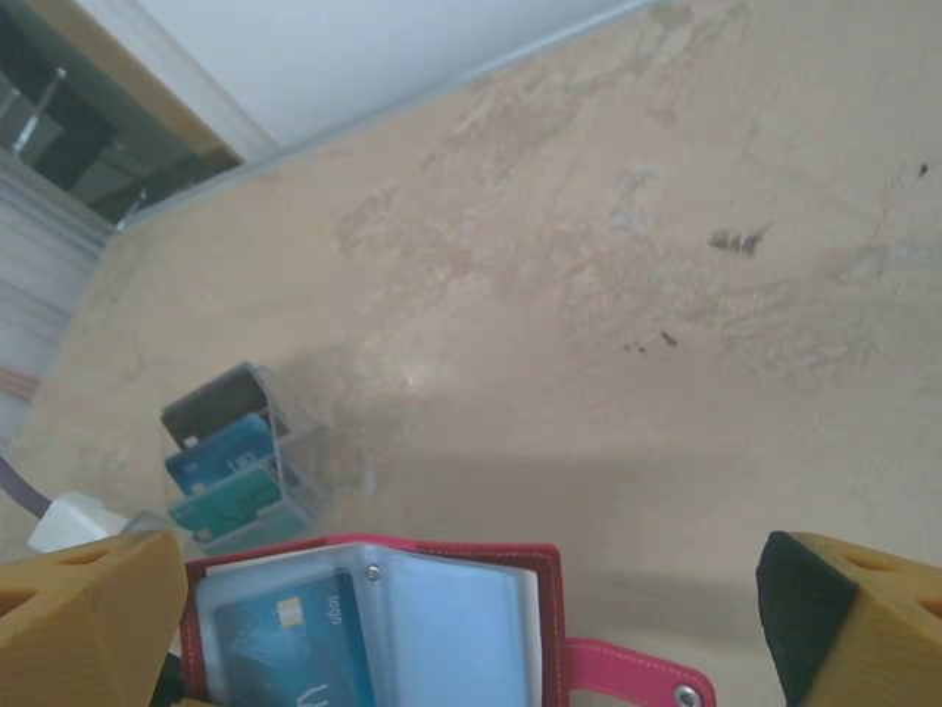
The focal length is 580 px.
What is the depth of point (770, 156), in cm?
36.6
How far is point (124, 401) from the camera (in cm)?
59.9
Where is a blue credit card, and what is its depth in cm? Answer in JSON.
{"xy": [292, 648], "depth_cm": 22.8}
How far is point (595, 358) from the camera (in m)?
0.358
